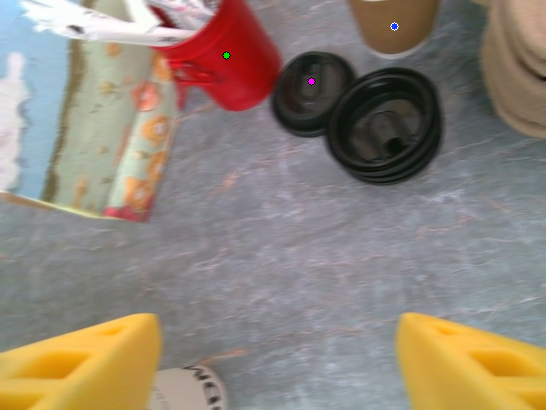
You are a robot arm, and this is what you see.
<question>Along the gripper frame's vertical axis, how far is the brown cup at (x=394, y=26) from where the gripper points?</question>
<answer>3.3 inches up</answer>
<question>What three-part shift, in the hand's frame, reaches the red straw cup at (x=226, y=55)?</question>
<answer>1.7 inches left; 2.4 inches up; 9.8 inches forward</answer>
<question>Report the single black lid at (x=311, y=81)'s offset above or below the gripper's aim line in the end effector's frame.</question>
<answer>1.4 inches up</answer>
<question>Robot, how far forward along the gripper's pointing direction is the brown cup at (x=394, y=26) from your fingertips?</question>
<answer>9.0 inches</answer>
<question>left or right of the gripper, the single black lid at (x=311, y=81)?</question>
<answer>Right</answer>
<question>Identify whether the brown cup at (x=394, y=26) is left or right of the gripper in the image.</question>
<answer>Right</answer>
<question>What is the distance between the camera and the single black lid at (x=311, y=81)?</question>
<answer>12.8 inches</answer>
